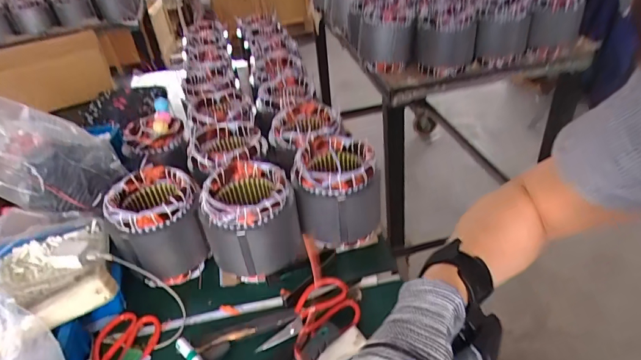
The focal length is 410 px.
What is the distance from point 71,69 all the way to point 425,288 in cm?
132.9

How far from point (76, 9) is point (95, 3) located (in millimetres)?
79

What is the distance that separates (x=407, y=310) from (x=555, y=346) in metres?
1.32

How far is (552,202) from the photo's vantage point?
36.0 centimetres

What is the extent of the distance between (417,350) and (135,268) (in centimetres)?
53.1

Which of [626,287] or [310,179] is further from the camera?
[626,287]

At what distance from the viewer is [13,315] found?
21.28 inches

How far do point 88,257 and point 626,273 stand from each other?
148.0cm

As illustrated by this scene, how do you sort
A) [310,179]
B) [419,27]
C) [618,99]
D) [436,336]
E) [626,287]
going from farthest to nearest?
[626,287] → [419,27] → [310,179] → [618,99] → [436,336]

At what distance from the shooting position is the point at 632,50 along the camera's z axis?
5.122ft

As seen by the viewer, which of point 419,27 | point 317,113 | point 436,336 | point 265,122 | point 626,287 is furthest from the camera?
point 626,287

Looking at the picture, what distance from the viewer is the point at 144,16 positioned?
156.1 cm

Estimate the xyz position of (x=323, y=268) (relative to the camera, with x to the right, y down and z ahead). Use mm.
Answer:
(6, 153, 713)

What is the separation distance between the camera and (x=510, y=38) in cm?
112.9

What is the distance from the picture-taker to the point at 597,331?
1.32 meters

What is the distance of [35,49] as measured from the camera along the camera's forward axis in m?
1.25

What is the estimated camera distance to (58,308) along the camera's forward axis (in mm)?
546

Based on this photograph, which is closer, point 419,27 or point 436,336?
point 436,336

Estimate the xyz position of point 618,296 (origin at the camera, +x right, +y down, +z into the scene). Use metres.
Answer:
(0.938, 0.368, 1.300)

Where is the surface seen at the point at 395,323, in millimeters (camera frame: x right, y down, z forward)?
(48, 92, 264)

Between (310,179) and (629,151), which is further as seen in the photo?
(310,179)

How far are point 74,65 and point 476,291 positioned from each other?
1317mm

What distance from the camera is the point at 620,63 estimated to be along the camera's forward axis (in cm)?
154.2
